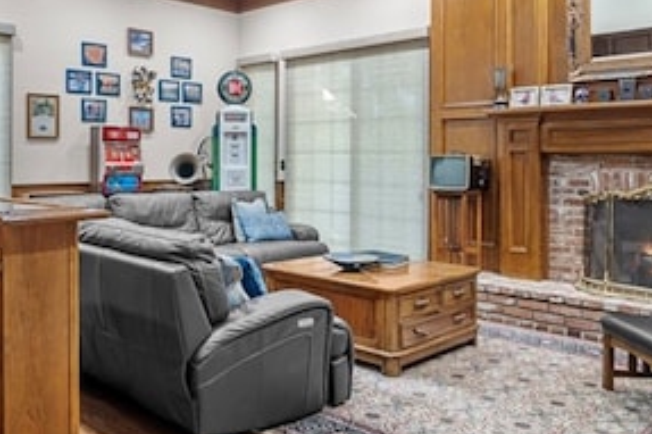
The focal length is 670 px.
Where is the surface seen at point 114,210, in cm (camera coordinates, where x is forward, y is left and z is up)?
(554, 181, 6)

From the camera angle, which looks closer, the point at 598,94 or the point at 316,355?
the point at 316,355

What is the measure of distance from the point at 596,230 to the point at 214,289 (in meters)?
3.36

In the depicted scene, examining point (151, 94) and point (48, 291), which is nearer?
point (48, 291)

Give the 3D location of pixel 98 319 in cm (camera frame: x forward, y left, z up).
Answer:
(312, 109, -49)

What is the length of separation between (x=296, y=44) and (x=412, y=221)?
223cm

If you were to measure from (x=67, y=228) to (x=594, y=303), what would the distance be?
3.70m

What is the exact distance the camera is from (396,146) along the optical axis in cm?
638

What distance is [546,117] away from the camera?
521 centimetres

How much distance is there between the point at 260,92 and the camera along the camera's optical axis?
24.3ft

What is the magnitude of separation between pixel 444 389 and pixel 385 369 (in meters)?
0.34

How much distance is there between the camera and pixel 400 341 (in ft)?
12.8

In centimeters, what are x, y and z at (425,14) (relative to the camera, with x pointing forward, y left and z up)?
(603, -85, 179)

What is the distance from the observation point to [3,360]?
2111 mm

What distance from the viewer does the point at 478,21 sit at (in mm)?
5497

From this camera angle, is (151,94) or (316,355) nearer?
(316,355)

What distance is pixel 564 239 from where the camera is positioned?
17.3 ft

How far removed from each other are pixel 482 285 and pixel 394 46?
239 cm

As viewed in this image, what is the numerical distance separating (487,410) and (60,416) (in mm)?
2066

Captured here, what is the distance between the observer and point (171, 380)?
2.81 meters

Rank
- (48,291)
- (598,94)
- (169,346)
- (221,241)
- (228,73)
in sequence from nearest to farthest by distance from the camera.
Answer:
(48,291)
(169,346)
(598,94)
(221,241)
(228,73)

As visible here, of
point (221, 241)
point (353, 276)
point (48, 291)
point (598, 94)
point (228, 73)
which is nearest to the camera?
point (48, 291)

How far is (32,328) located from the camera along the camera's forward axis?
2.18m
